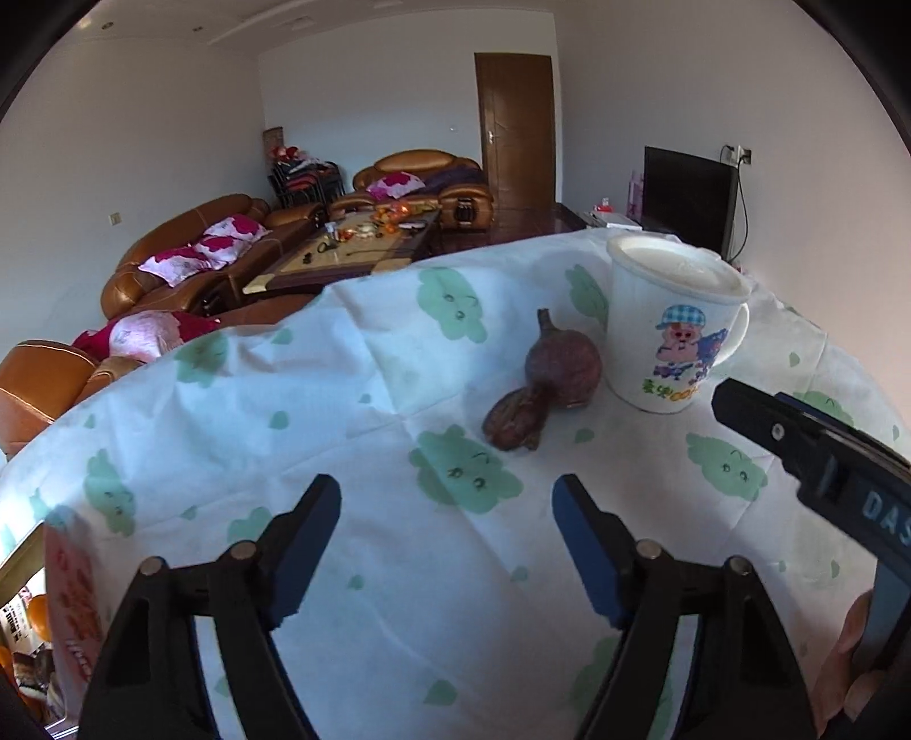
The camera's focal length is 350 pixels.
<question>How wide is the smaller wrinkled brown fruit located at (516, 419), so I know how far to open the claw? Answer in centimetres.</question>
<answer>3.0 cm</answer>
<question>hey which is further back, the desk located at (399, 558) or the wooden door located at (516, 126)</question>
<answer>The wooden door</answer>
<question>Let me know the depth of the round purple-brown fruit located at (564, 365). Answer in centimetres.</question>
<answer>18.1 cm</answer>
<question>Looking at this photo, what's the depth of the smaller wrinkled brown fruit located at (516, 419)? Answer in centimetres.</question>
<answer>17.0 cm</answer>
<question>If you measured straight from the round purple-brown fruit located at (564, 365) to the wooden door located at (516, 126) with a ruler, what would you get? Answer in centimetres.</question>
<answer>427.3 cm</answer>
